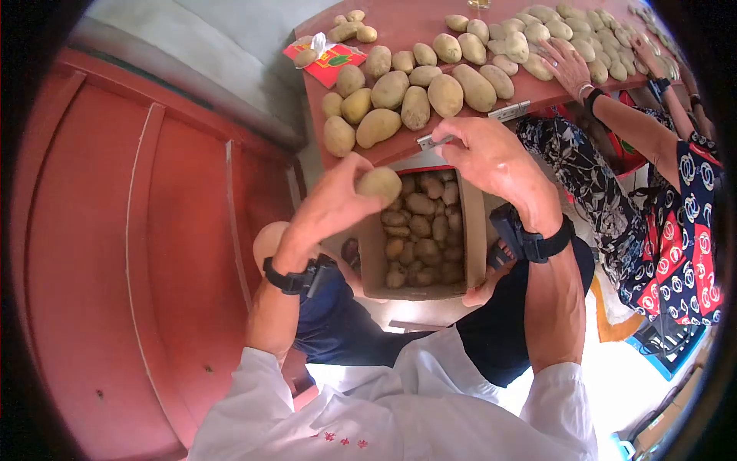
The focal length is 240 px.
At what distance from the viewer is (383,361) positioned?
19.68 inches

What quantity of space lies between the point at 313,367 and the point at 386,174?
1.329ft

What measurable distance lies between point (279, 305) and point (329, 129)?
0.329m

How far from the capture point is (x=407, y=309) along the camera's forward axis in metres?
0.774

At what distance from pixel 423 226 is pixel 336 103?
0.450 metres

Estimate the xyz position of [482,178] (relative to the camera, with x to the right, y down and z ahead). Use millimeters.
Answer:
(112, -54, 209)

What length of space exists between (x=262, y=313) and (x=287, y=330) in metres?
0.060

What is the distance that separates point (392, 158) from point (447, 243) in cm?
35.6

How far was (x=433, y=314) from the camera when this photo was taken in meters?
0.737

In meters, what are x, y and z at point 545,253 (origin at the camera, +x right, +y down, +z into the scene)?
(0.177, 0.020, 0.188)

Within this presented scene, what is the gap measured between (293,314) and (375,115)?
369 millimetres

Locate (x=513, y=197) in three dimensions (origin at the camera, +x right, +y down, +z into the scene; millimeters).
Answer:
(135, -33, 189)

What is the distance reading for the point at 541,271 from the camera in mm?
202

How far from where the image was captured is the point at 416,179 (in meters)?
0.737

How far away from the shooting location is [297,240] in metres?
0.278

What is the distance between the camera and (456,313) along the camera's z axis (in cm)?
69.7

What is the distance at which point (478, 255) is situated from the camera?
0.539 m

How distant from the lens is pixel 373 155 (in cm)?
44.6
